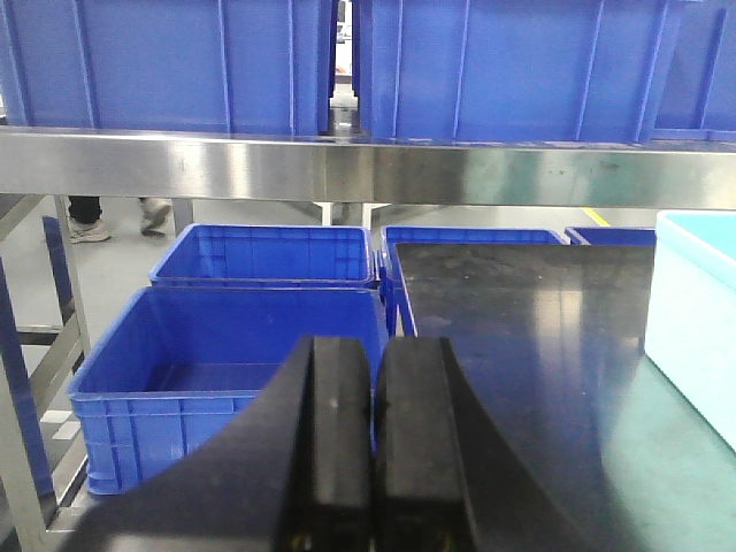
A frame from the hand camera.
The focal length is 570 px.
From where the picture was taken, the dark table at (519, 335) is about 434 millimeters away.
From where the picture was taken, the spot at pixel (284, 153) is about 557 millimeters away.
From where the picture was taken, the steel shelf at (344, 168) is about 565 millimeters away.
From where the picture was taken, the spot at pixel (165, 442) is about 745 millimeters away.
